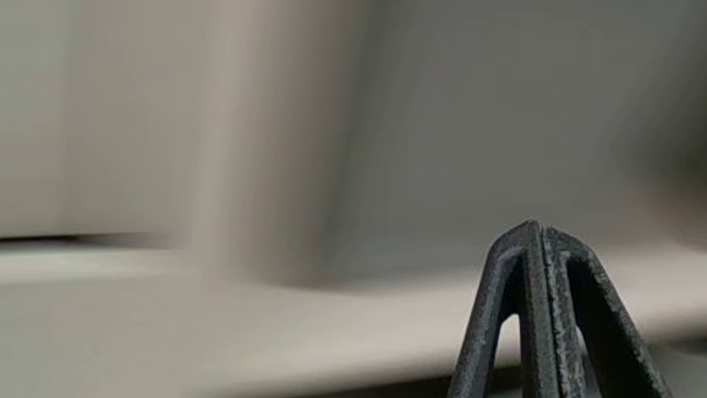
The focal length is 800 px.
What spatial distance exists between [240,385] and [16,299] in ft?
0.409

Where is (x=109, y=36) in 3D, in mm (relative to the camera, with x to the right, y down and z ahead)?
(-78, -52, 279)

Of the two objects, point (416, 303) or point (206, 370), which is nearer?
point (206, 370)

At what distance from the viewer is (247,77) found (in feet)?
1.015

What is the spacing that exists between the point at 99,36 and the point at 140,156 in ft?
0.167

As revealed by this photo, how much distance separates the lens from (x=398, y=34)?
1.224 ft

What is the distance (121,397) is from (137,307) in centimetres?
6.0

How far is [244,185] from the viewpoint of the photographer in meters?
0.338

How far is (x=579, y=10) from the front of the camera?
0.395m

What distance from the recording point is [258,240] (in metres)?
0.360

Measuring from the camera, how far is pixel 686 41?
0.434 meters

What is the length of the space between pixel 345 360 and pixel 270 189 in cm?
17.9

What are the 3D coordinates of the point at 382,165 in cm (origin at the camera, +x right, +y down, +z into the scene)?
(1.5, -1.7, 43.6)

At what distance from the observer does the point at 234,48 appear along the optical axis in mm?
299

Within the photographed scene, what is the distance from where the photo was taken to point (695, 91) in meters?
0.470

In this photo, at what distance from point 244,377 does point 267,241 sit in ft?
0.307

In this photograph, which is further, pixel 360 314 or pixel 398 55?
pixel 360 314

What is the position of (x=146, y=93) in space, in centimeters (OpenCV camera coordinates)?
(-7.1, -3.6, 29.7)

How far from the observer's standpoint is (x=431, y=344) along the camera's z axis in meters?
0.513

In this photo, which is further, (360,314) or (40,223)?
(360,314)

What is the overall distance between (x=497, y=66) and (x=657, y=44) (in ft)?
0.315
